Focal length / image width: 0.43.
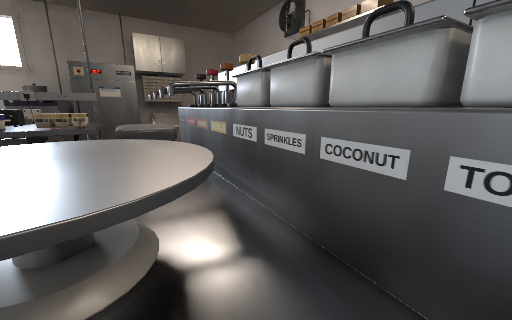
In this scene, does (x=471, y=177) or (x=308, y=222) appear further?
(x=308, y=222)

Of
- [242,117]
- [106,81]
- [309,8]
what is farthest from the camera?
[106,81]

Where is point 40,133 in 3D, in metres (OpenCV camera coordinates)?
(-1.396, -0.172, 1.497)

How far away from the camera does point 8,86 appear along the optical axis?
3.259 meters

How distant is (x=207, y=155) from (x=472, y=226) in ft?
0.673

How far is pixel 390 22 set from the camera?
0.316m

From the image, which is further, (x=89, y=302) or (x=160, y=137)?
(x=160, y=137)

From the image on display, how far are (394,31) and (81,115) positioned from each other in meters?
2.172

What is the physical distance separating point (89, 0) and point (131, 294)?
440.8cm

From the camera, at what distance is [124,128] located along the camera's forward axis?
6.183ft

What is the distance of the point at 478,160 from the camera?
0.131 metres

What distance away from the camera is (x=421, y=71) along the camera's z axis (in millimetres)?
158

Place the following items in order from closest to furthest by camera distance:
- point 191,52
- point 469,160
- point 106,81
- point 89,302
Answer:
point 469,160
point 89,302
point 106,81
point 191,52

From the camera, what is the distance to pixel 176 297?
0.614 ft

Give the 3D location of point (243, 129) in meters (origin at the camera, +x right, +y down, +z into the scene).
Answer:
(-0.021, -0.051, 0.383)

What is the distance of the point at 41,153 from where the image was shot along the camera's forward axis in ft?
0.788

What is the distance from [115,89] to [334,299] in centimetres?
375.2

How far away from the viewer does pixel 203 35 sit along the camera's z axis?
441.2 cm

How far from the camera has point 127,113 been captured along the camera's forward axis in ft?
10.829

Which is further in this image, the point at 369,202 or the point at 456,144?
the point at 369,202

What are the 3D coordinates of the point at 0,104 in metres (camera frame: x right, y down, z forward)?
(-3.599, -0.782, 3.255)

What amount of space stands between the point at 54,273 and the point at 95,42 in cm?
461.4

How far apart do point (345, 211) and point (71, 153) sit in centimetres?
28.3
